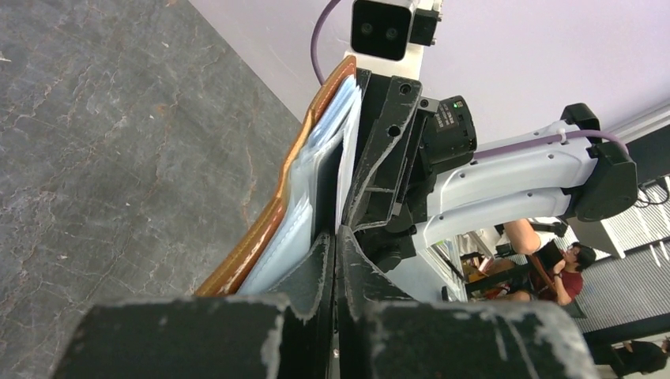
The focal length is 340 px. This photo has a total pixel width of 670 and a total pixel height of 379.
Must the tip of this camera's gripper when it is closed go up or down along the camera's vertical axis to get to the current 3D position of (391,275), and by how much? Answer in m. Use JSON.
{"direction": "down", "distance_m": 0.149}

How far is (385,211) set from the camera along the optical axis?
23.9 centimetres

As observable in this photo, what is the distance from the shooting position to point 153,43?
0.454 metres

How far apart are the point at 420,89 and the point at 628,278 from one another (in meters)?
4.792

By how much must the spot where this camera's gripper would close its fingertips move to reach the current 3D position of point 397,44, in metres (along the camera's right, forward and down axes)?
(0.043, 0.098, -0.124)

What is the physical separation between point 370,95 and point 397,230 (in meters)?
0.191

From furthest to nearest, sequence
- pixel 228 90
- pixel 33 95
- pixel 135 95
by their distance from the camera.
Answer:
pixel 228 90, pixel 135 95, pixel 33 95

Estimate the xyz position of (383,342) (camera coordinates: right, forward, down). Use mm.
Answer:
(4, 31, 14)

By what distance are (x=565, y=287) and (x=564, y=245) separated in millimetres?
377

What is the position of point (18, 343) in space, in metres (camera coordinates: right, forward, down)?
(-0.209, 0.221, 0.100)

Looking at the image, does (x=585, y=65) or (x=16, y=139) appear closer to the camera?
(x=16, y=139)

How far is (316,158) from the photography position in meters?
0.118

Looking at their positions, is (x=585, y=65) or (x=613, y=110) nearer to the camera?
(x=585, y=65)

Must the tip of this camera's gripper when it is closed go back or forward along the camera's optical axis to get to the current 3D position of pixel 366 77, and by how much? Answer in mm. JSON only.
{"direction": "forward", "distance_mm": 84}

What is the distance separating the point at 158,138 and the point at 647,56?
0.783 meters

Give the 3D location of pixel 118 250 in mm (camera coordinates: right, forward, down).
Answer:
(-194, 295, 53)

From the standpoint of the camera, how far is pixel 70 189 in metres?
0.288

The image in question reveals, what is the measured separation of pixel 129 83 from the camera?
0.392 metres

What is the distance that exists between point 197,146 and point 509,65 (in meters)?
0.550

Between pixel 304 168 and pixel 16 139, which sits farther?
pixel 16 139

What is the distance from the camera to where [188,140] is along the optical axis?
1.388 feet

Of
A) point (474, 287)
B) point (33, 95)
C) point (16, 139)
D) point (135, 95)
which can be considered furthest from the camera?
point (474, 287)

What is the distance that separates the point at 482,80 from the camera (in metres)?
0.640

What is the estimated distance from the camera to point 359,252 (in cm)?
10.9

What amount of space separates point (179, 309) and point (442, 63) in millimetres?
674

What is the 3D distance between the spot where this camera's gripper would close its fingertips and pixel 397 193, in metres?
0.107

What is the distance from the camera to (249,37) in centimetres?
63.1
